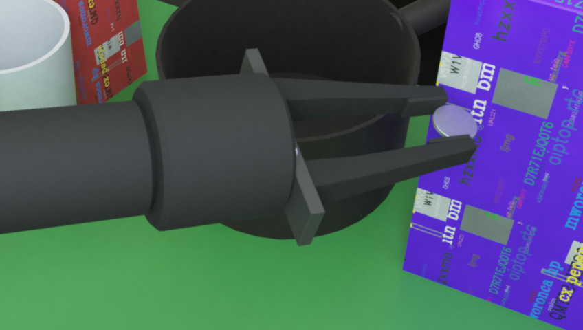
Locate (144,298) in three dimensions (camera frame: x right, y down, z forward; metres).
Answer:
(-0.091, 0.083, 0.533)

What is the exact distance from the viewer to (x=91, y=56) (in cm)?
61.4

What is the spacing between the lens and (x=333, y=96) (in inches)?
14.42

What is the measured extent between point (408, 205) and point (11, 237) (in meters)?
0.27

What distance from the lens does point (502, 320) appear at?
52.5 centimetres

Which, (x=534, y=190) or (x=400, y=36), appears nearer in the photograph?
(x=534, y=190)

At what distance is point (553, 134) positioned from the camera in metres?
0.42

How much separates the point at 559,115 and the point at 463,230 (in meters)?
0.11

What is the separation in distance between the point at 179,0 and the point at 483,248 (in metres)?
1.38

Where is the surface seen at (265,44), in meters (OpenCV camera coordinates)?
(-0.020, -0.091, 0.649)

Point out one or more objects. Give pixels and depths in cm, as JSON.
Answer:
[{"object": "coin", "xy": [454, 122], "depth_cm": 38.3}]

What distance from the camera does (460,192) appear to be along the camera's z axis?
0.48 m

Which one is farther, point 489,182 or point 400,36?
point 400,36

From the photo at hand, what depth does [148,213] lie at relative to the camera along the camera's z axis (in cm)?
33.6

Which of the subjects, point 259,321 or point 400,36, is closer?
point 259,321

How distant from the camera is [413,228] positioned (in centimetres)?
51.6

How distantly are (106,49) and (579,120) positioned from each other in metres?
0.35

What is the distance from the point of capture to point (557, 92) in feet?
1.32
